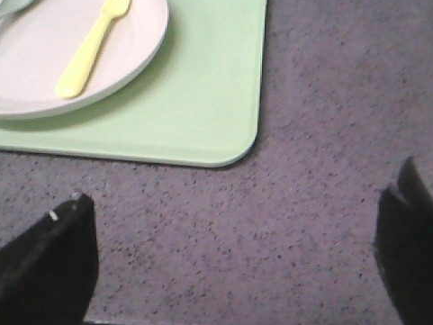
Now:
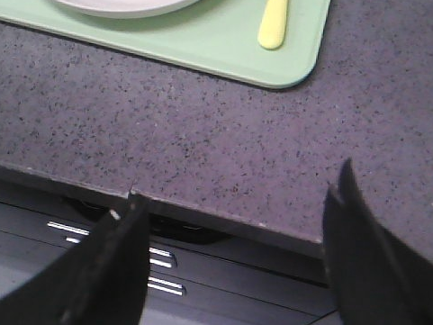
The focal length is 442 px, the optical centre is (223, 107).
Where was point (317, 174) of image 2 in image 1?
[280, 256]
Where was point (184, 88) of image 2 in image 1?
[120, 183]
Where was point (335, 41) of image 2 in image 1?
[275, 107]
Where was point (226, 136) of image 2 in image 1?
[172, 230]
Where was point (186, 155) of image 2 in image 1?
[130, 261]
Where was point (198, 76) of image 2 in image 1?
[135, 167]
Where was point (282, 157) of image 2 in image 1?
[238, 243]
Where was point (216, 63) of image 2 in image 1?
[152, 149]
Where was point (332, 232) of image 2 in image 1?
on the gripper
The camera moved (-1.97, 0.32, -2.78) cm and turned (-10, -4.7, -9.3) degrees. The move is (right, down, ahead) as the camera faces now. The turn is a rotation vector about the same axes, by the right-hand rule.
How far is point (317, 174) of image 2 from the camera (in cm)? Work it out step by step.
Match in image 1: (280, 256)
Lens distortion: small
Without the rotation = (280, 256) rotated by (10, 4.7, 9.3) degrees = (296, 185)
Shift in x = 296 - 317 = -21 px
Pixels from centre = 296 - 223 = 73 px
Depth = (focal length * move right - pixels from centre * move ahead) / shift = (442 * (-1.97) - 73 * (-2.78)) / (-21) = (-870.74 - (-202.94)) / (-21) = -667.8 / (-21) = 31.8 cm
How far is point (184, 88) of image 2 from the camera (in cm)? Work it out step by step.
Match in image 1: (120, 183)
Lens distortion: small
Without the rotation = (120, 183) rotated by (10, 4.7, 9.3) degrees = (154, 91)
Shift in x = 154 - 184 = -30 px
Pixels from centre = 154 - 223 = -69 px
Depth = (focal length * move right - pixels from centre * move ahead) / shift = (442 * (-1.97) - (-69) * (-2.78)) / (-30) = (-870.74 - 191.82) / (-30) = -1062.56 / (-30) = 35.4 cm
